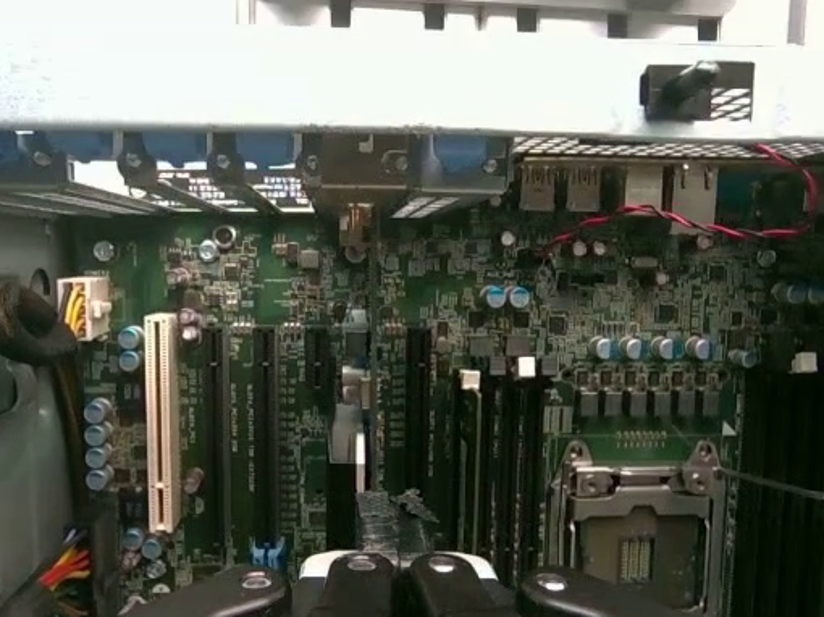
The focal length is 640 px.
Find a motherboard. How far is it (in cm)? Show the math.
Location: (535, 385)
Edges: (83, 373), (742, 395)
Size in the image = sqrt((742 - 83)^2 + (395 - 373)^2) = 659 px
Physical size: about 27.4 cm
Distance from the camera = focal length * physical size / size in the image = 640 * 27.4 / 659 = 26.6 cm
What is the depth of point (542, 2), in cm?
26.6
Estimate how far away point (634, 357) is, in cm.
25.6
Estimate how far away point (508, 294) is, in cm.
25.5
